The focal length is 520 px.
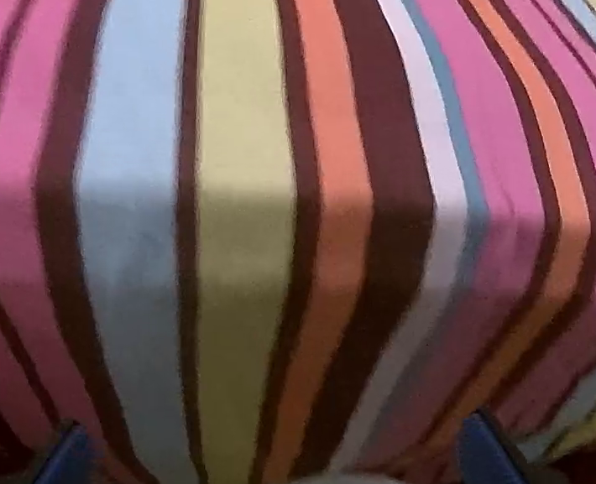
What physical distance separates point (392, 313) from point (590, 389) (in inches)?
7.25

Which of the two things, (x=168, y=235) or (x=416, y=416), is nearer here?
(x=168, y=235)

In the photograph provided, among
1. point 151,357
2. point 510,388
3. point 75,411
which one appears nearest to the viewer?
point 151,357

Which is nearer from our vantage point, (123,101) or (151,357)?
(123,101)

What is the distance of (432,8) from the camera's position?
230mm

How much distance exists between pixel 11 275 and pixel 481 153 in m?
0.175

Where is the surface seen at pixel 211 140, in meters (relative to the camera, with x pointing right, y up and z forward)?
(-0.028, 0.033, 0.166)

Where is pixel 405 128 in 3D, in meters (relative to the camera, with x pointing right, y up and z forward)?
(0.039, 0.042, 0.183)

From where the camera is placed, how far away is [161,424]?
0.793 ft

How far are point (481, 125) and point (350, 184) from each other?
66mm

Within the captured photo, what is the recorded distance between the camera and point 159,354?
0.196 m

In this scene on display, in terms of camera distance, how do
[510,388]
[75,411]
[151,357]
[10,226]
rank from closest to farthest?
1. [10,226]
2. [151,357]
3. [75,411]
4. [510,388]

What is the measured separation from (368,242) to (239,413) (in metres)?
0.117

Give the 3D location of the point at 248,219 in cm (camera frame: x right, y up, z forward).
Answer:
(-1.5, 0.7, 16.3)

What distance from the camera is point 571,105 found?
213mm

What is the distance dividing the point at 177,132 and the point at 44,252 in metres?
0.059

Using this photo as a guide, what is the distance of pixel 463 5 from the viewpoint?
0.242 metres

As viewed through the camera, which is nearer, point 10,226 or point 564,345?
point 10,226

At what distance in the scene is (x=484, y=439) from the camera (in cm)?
9.6

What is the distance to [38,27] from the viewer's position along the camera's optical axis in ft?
0.577

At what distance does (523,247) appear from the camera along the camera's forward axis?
184mm

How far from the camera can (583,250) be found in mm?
190

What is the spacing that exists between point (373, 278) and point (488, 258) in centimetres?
4.5
